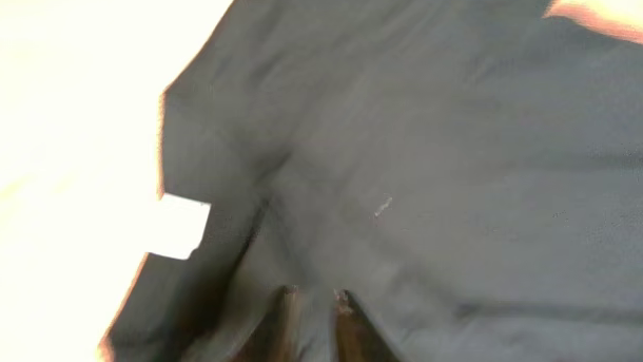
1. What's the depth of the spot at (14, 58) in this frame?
~229mm.
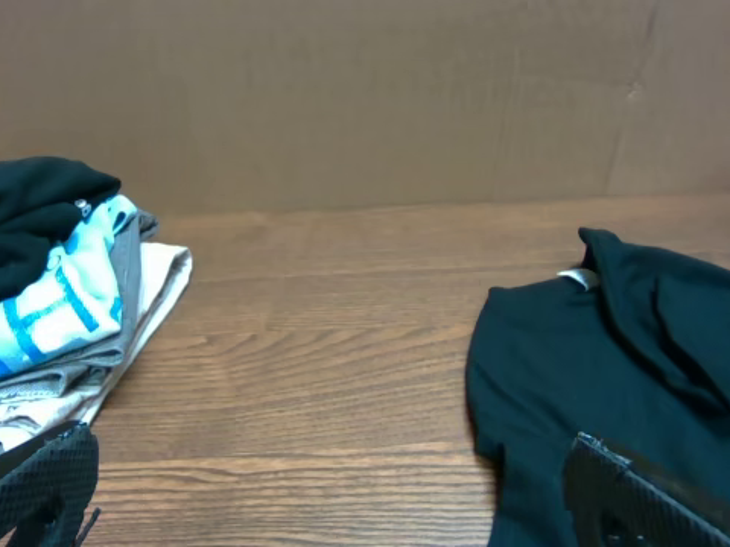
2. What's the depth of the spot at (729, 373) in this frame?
~348mm.
